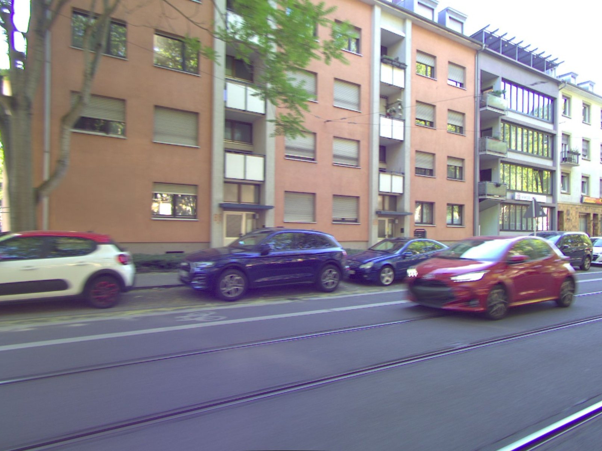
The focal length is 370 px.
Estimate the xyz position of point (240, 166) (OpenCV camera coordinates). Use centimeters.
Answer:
(-263, -244, 1595)

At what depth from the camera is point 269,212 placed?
659 inches

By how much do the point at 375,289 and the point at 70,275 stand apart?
725 centimetres

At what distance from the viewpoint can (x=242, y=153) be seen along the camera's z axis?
632 inches

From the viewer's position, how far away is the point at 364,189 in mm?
20022

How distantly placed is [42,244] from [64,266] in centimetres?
56

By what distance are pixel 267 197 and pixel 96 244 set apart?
979 cm

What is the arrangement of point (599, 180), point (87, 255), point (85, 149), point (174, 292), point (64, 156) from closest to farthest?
point (87, 255), point (174, 292), point (64, 156), point (85, 149), point (599, 180)

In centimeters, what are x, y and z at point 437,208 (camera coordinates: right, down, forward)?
(841, -104, 2322)

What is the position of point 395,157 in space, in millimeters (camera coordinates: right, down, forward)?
(5438, -3777, 21717)

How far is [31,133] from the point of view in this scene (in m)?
12.1

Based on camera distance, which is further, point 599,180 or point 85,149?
point 599,180

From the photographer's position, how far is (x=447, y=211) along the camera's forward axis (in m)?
24.6

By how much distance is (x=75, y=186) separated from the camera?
43.6 ft

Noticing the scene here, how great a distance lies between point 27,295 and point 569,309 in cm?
1027

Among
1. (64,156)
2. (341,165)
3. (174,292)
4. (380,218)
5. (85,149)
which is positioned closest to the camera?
(174,292)

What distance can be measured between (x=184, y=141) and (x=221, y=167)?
176 centimetres

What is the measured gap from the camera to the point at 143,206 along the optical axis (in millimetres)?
14051

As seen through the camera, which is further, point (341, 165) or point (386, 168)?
point (386, 168)

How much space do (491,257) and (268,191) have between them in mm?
10897

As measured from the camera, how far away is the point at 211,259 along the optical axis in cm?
829

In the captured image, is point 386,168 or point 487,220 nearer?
point 386,168

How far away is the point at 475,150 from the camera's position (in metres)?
25.1
